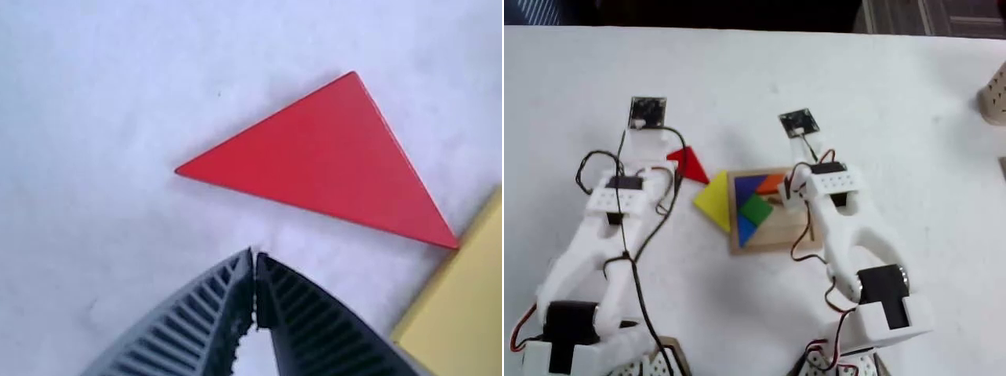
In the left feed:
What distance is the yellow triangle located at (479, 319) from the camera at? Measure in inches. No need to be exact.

about 6 in

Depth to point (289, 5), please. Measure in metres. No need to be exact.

about 0.17 m

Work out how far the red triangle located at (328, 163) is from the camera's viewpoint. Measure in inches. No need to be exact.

about 6 in

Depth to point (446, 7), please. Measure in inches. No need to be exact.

about 6 in

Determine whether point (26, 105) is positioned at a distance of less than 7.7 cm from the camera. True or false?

false

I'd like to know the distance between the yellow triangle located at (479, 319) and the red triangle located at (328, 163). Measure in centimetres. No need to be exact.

about 7 cm

